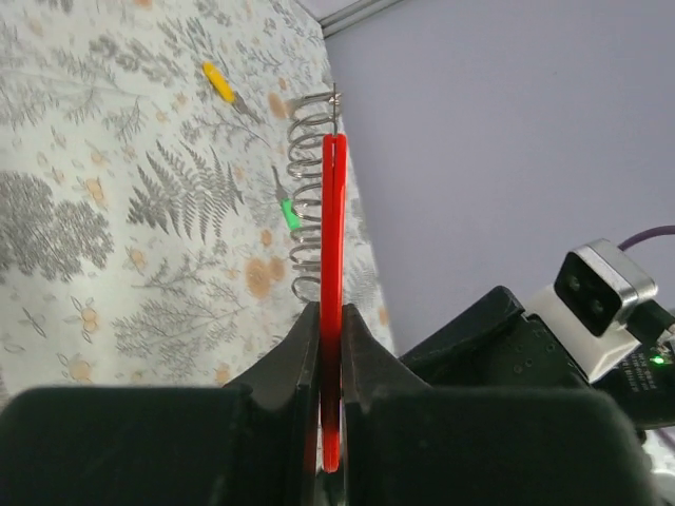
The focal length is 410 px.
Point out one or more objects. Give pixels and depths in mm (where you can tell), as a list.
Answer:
- keyring [333, 242]
- yellow key [218, 81]: 458 mm

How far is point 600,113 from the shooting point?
0.673m

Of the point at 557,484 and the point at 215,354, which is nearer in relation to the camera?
the point at 557,484

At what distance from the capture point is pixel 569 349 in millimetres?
245

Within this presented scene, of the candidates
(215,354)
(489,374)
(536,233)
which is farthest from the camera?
(536,233)

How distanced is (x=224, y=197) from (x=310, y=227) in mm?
164

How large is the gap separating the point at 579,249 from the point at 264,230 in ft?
1.114

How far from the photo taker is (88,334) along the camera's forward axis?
27.4 cm

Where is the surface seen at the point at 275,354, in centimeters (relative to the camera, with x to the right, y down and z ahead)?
(-1.5, 2.2, 9.6)

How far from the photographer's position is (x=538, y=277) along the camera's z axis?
2.408 feet

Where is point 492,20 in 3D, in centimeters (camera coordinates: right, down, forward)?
(27.3, -42.7, 72.8)

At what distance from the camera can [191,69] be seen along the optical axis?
0.427 meters

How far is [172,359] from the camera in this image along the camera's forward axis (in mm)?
330

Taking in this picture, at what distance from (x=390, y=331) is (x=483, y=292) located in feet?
0.625

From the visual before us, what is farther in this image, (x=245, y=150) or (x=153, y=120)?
(x=245, y=150)

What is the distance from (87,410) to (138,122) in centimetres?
37.5

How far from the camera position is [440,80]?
0.775m

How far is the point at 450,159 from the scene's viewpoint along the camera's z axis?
0.780m
